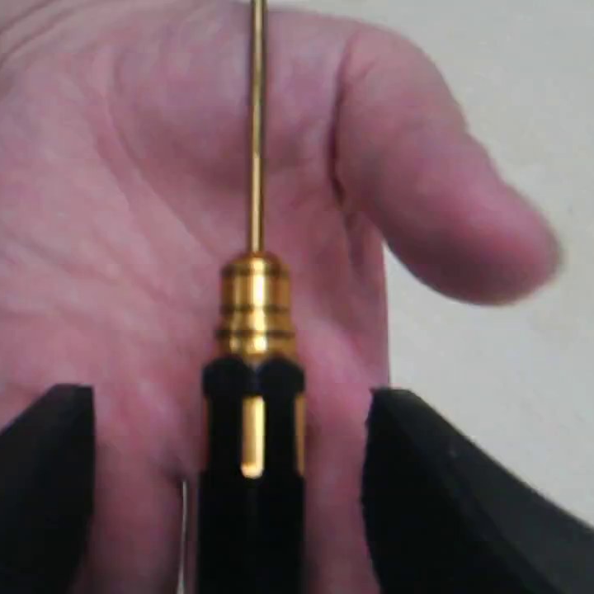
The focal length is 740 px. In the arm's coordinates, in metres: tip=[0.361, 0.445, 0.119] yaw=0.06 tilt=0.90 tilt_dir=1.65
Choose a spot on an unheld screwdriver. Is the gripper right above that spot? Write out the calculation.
Unheld screwdriver: at (254, 305)
Spot straight below the gripper: (230, 441)
Gap right in the picture ≈ 0.003 m
Gap up in the picture ≈ 0.018 m
Picture right, in the arm's axes = (cos(yaw), sin(yaw)) = (cos(0.06), sin(0.06)) = (0.998, 0.060)
Picture up, in the arm's axes = (-sin(yaw), cos(yaw)) = (-0.060, 0.998)
Move = gap right * picture right + gap up * picture up = 0.003 * (0.998, 0.060) + 0.018 * (-0.060, 0.998) = (0.002, 0.018) m
Goal = tip + move = (0.361, 0.445) + (0.002, 0.018) = (0.363, 0.463) m
Distance to move = sqrt(0.002^2 + 0.018^2) = 0.018 m
Lined up (within 0.02 m)? 0.018 < 0.02, so yes
